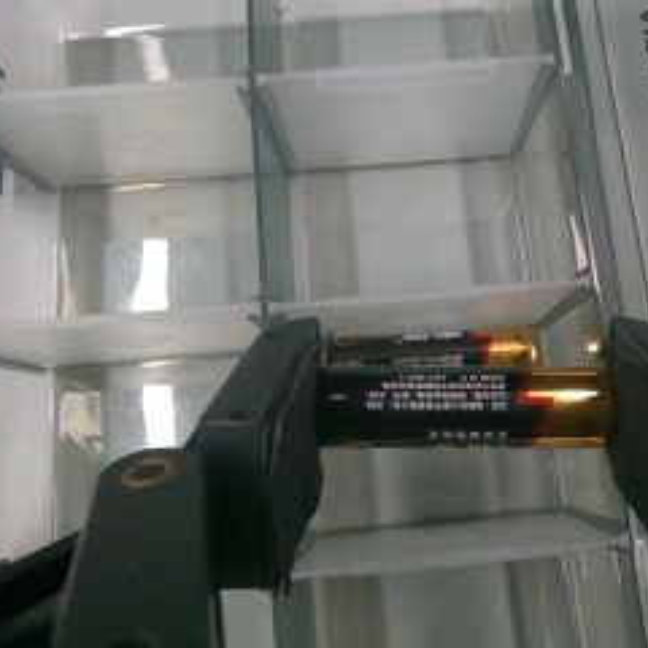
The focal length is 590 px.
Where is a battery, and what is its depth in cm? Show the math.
Position in the image: (465, 406)
Opposite edges: (464, 368), (464, 446)
Apparent size = 446 − 368 = 78 px
True size ≈ 1.1 cm
Depth = focal length × true size / apparent size = 590 × 1.1 / 78 = 8.3 cm
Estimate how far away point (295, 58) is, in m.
0.167
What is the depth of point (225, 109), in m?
0.128
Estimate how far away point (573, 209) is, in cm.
15.8
